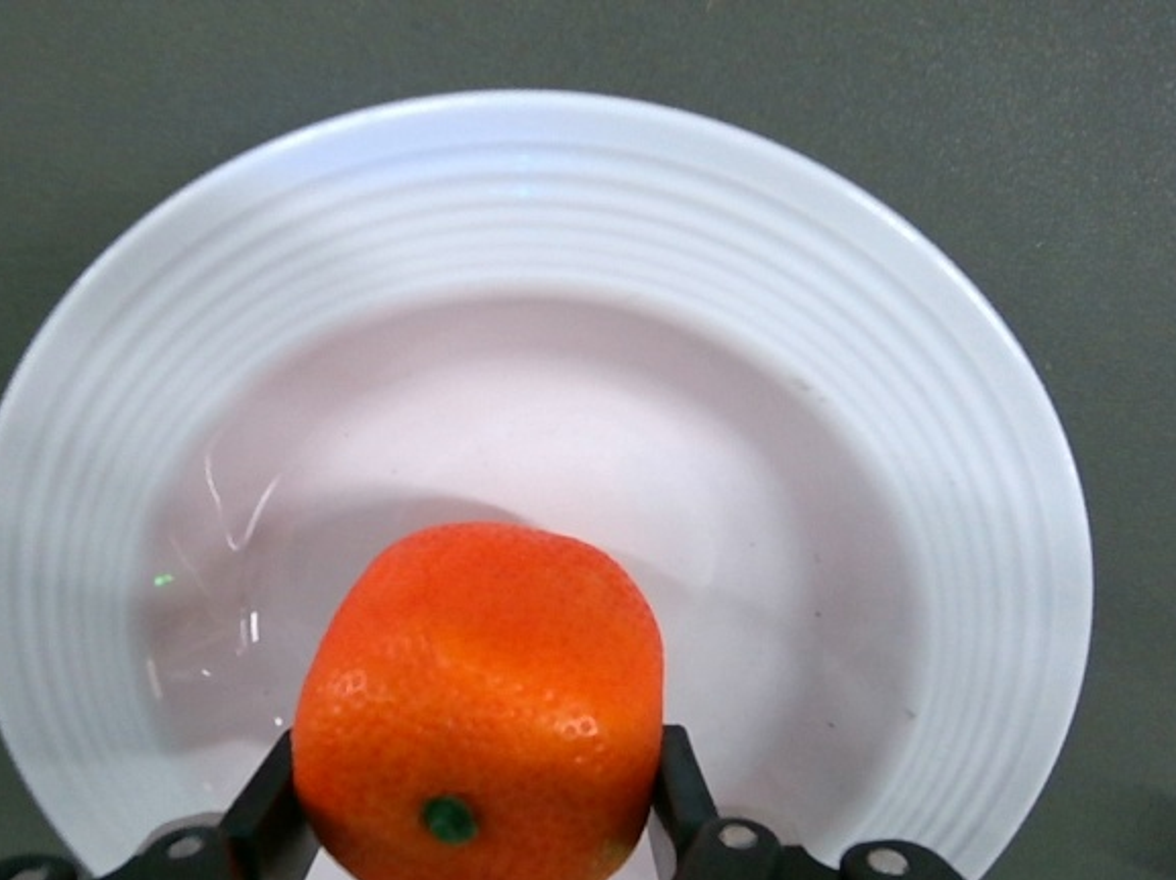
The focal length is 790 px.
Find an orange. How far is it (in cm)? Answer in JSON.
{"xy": [477, 734], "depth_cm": 11.8}
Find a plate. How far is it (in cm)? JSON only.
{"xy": [604, 320], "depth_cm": 14.7}
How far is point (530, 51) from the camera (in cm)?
14.6
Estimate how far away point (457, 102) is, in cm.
12.1
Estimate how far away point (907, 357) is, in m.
0.14
